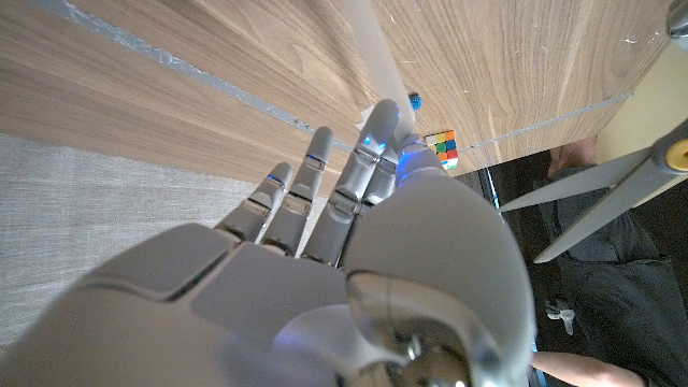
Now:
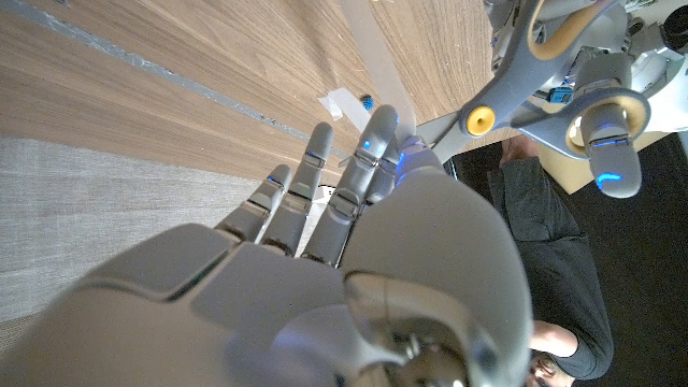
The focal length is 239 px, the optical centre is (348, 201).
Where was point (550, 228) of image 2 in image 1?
[619, 248]
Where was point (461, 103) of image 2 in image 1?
[525, 102]
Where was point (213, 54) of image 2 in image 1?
[245, 47]
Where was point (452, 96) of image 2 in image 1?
[514, 92]
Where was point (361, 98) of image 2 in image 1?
[408, 97]
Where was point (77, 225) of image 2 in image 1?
[107, 235]
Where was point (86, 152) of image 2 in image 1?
[120, 160]
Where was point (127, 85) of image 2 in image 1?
[155, 87]
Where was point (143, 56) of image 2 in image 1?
[171, 52]
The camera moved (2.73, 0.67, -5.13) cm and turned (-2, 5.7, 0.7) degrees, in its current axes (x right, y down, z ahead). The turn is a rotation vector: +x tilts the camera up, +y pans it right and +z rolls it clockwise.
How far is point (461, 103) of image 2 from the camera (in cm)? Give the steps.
In image 1: (525, 102)
Lens distortion: small, but non-square pixels can throw off triangulation
Estimated depth ≈ 48.2 cm
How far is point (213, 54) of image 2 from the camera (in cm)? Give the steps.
In image 1: (245, 47)
Lens distortion: small, but non-square pixels can throw off triangulation
Estimated depth ≈ 27.4 cm
